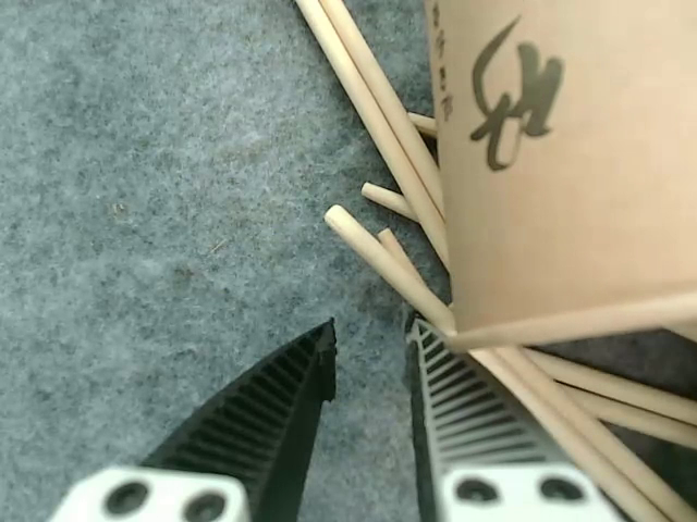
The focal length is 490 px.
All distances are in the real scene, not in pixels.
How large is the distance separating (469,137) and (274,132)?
7.7 centimetres

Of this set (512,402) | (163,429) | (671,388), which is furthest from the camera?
(163,429)

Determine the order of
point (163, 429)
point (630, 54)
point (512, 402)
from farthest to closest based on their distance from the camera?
1. point (163, 429)
2. point (512, 402)
3. point (630, 54)

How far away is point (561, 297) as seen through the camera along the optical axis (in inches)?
2.49

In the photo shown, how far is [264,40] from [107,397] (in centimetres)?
11.4

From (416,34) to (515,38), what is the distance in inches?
2.89

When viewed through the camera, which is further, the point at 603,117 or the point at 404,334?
the point at 404,334

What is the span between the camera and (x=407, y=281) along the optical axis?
0.127 metres

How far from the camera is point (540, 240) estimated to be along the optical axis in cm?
6.6

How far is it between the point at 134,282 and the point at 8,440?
0.063 meters

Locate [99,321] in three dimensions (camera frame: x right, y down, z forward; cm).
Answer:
(-7.4, 1.8, 14.7)

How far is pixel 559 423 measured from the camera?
113 millimetres

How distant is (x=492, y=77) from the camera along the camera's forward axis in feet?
0.244

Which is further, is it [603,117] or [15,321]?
[15,321]

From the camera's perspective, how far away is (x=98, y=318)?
0.147 metres

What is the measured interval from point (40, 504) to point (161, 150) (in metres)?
0.111

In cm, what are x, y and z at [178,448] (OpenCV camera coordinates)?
(-2.8, 3.2, 8.3)

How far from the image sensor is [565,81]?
6.5 cm

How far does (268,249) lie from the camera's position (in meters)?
0.140

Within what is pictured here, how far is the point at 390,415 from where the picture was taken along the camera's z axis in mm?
131

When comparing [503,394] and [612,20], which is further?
[503,394]

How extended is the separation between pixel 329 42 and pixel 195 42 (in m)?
0.042

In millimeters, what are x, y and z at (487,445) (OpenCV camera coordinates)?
(21, 28, 75)
